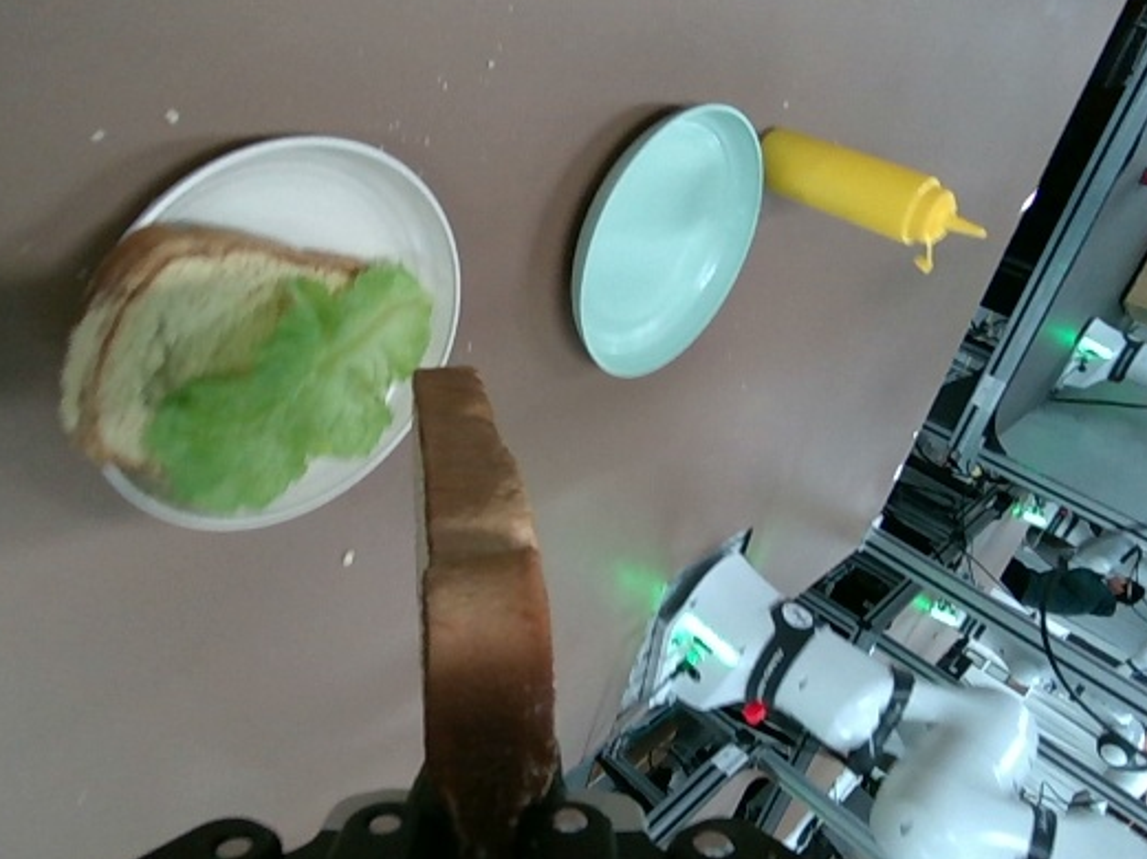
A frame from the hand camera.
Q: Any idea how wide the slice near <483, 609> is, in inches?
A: approx. 0.7 inches
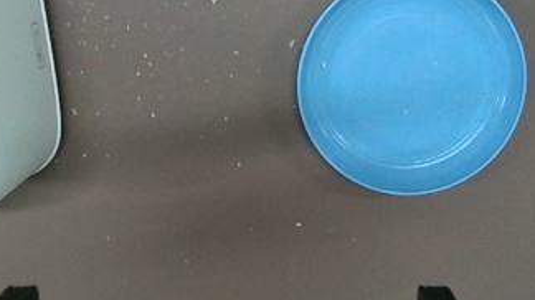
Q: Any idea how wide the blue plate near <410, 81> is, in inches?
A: approx. 7.9 inches
